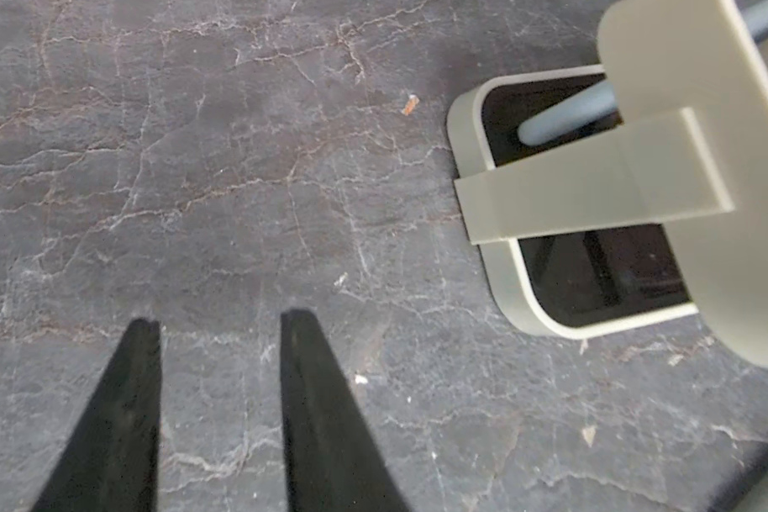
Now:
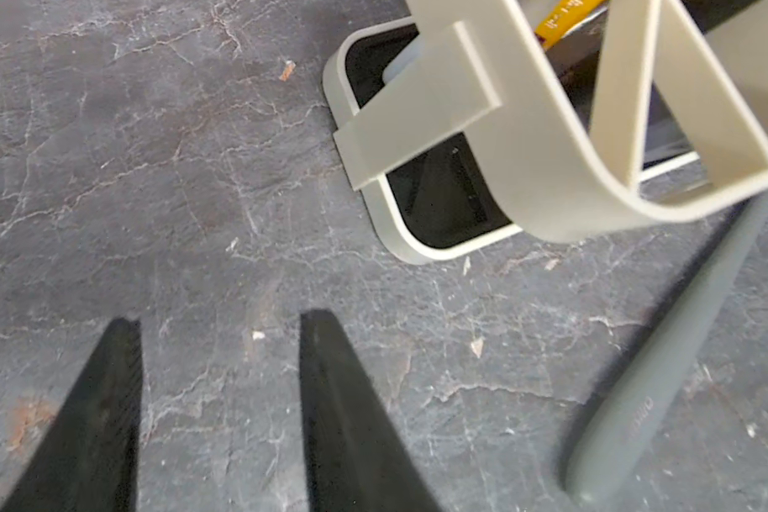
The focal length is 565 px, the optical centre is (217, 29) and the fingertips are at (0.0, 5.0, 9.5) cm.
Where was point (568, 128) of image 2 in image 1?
out of view
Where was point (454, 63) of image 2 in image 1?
[671, 150]
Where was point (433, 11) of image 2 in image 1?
[652, 89]
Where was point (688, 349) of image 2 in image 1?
out of view
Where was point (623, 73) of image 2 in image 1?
out of view
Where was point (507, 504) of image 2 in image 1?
out of view
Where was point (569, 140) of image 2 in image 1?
out of view
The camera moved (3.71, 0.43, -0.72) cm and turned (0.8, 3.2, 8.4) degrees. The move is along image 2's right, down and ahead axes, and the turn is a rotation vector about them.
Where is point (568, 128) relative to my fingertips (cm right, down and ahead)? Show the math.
In image 1: out of view, so can't triangulate
Depth by eye ≈ 10.8 cm
Right of the camera = (x − centre x) × depth / focal length = (568 − 217) × 10.8 / 565 = 6.7 cm
Down from the camera = (y − centre y) × depth / focal length = (128 − 29) × 10.8 / 565 = 1.9 cm
From the fingertips = (right, down, depth) − fingertips = (6.7, 1.9, 10.8) − (0.0, 5.0, 9.5) = (6.7, -3.1, 1.3) cm
Between the fingers? no
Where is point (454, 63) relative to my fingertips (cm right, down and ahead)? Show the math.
In image 1: (671, 150)
Lens distortion: small
Corrected for the turn = (671, 150) rotated by (-0.8, -3.2, -8.4) degrees = (635, 90)
Shift in x = 635 − 454 = 181 px
Pixels from centre = 635 − 217 = 418 px
Depth = (focal length × move right − pixels from centre × move ahead) / shift = (565 × 3.71 − 418 × (-0.72)) / 181 = (2096.15 − (-300.96)) / 181 = 2397.11 / 181 = 13.2 cm
Right of the camera = (x − centre x) × depth / focal length = (454 − 217) × 13.2 / 565 = 5.5 cm
Down from the camera = (y − centre y) × depth / focal length = (63 − 29) × 13.2 / 565 = 0.8 cm
From the fingertips = (right, down, depth) − fingertips = (5.5, 0.8, 13.2) − (0.0, 5.0, 9.5) = (5.5, -4.2, 3.7) cm
Between the fingers? no
